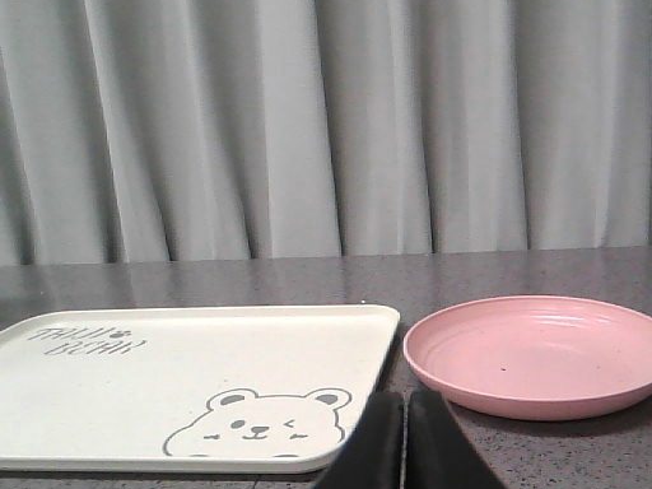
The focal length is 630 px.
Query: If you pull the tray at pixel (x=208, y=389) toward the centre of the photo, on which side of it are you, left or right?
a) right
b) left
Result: a
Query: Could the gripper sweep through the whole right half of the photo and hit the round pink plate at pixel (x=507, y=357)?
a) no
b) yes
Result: b
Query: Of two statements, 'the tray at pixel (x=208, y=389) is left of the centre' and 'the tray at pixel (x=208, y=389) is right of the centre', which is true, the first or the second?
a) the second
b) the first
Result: b
